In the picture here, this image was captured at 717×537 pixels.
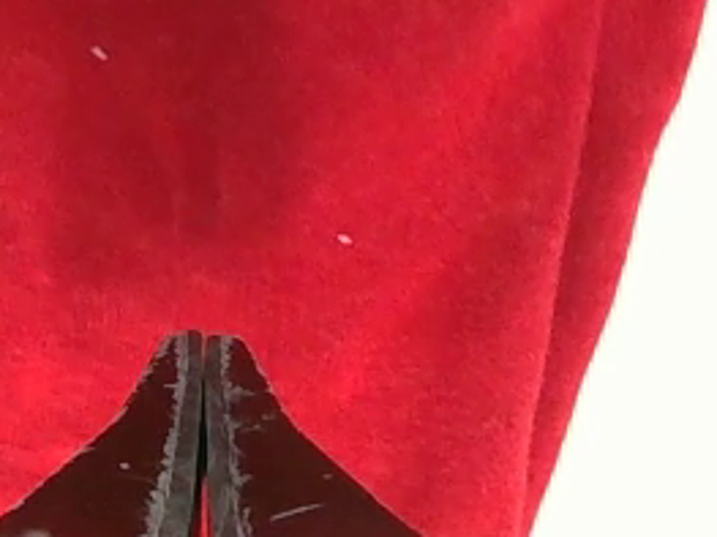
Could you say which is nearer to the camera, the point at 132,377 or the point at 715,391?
the point at 132,377

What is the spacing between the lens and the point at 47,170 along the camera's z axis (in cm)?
16.0

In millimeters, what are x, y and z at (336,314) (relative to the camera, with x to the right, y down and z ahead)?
(-4, 7, 176)

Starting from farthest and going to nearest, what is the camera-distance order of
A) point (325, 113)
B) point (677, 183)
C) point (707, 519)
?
1. point (707, 519)
2. point (677, 183)
3. point (325, 113)

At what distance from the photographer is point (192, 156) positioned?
0.529ft

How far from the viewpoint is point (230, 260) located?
169mm

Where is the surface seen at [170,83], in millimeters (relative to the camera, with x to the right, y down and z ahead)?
(-28, -28, 156)

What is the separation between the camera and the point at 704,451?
208 mm

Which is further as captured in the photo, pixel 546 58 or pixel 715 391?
pixel 715 391

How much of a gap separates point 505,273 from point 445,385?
0.87 inches

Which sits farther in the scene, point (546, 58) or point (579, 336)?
point (579, 336)

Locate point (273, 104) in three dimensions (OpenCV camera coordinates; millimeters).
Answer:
(-13, -25, 158)

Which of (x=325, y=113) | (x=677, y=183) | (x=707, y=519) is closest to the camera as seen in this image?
(x=325, y=113)

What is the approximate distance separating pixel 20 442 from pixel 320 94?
79 mm

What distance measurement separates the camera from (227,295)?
172 millimetres

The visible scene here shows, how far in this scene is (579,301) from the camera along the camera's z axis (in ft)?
0.605

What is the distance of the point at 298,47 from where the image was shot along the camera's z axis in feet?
0.508

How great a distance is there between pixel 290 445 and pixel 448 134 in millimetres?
73

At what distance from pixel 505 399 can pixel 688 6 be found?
0.224 feet

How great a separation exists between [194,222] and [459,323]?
47 mm

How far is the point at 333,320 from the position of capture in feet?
0.579

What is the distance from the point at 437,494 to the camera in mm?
192

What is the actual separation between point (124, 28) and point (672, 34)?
8.1 centimetres
